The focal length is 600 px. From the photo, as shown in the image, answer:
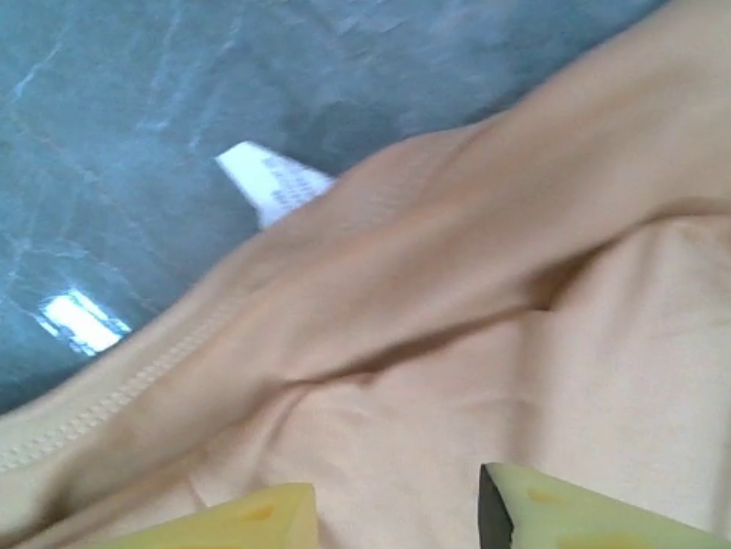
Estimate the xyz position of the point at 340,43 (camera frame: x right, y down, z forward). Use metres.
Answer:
(-0.006, -0.052, 0.135)

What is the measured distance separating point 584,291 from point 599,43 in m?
0.060

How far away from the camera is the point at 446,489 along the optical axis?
0.159 metres

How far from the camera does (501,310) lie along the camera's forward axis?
0.489 ft

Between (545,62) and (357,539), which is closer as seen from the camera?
(545,62)

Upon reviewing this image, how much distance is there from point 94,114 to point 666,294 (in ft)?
0.476

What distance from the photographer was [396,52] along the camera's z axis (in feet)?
0.445

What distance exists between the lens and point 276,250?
0.145 metres

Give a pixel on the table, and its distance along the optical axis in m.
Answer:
[94, 62], 0.134 m

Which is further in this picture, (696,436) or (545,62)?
(696,436)

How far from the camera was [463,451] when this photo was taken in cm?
15.7

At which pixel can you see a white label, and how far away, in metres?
(273, 181), 0.141 metres

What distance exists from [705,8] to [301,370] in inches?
5.13

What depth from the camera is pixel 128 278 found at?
0.475 ft

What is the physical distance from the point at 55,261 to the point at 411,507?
0.109 m

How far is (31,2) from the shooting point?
132 millimetres

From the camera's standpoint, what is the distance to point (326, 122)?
0.139 m

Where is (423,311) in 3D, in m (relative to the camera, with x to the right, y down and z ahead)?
(0.015, 0.009, 0.149)
